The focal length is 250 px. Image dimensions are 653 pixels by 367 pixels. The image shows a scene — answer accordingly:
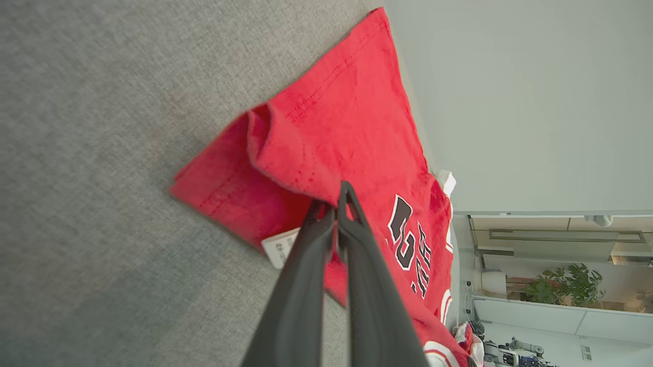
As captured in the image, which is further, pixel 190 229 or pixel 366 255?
pixel 190 229

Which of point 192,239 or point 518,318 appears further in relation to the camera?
point 518,318

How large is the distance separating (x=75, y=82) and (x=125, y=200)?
4.0cm

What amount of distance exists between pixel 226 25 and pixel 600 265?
4.844 metres

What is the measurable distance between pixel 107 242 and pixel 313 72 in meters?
0.129

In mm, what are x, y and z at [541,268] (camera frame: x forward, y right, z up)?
(3486, 3097, -1328)

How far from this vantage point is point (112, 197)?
8.2 cm

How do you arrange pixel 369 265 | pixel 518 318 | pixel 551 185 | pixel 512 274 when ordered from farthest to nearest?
pixel 512 274 → pixel 518 318 → pixel 551 185 → pixel 369 265

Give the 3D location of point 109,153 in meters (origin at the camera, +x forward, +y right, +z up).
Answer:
(0.080, -0.072, 0.008)

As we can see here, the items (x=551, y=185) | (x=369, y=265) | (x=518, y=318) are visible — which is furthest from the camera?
(x=518, y=318)

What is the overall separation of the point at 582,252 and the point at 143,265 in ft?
15.360

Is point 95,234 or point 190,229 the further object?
point 190,229

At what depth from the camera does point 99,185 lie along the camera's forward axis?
0.079 meters

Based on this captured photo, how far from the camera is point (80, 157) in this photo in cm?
7.5

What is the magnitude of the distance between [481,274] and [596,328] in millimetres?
1541

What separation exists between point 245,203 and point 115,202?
4.5 centimetres

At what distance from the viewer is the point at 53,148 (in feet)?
0.230

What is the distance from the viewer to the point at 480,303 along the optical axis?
10.253ft

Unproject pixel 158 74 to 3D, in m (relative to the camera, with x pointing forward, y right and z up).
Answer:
(0.089, -0.061, 0.038)

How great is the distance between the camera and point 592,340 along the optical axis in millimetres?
2477

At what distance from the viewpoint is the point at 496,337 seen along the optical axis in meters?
2.920

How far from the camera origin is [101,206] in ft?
0.262

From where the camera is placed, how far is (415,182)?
29.7 cm
